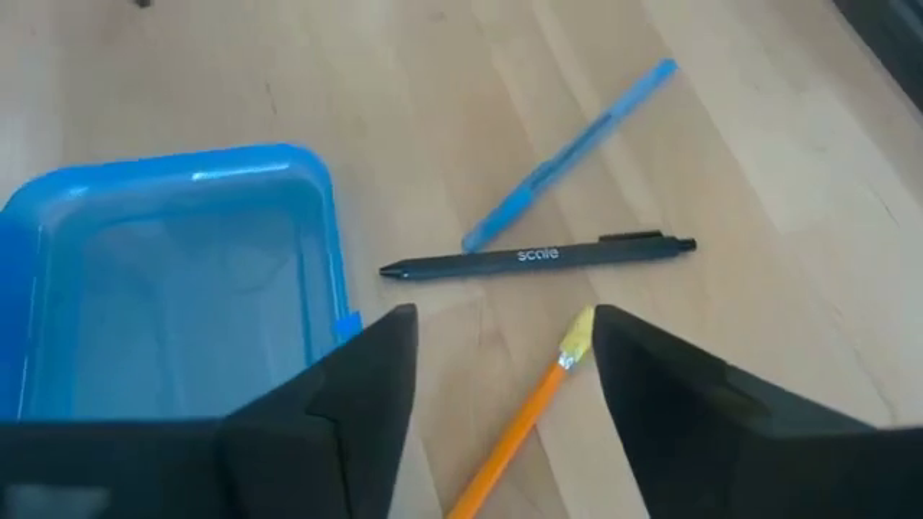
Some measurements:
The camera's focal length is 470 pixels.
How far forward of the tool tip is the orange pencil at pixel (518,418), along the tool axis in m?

0.065 m

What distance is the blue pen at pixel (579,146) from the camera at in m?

0.244 m

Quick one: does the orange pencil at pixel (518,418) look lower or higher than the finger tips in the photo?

Lower

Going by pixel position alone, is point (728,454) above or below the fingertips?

Below

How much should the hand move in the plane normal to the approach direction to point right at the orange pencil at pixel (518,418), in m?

Right 0.013 m; down 0.076 m

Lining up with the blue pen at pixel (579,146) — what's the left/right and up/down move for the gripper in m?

Right 0.050 m; up 0.026 m

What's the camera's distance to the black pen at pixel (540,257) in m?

0.215 m

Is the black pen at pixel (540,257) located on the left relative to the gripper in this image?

No

